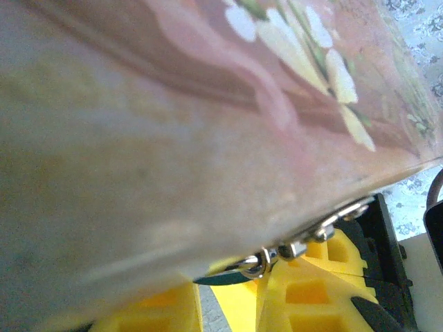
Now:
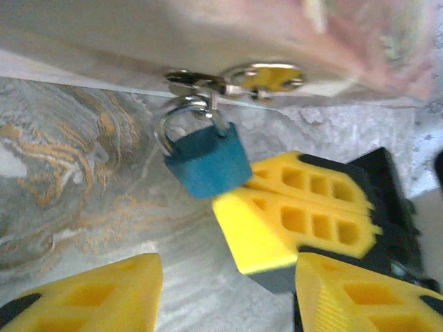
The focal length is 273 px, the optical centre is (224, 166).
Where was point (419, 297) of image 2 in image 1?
on the gripper
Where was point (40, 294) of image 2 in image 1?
on the gripper
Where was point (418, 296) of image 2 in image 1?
on the gripper
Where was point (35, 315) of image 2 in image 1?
on the gripper
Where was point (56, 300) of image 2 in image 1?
on the gripper
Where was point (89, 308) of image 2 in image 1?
on the gripper
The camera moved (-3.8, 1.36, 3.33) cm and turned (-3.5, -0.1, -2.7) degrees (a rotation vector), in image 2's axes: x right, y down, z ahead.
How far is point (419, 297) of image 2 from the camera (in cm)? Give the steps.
In image 1: it moves with the camera, so can't triangulate
Depth by eye ≈ 6.2 cm
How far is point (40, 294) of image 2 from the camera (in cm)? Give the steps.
In image 1: it moves with the camera, so can't triangulate
Depth by eye ≈ 6.4 cm
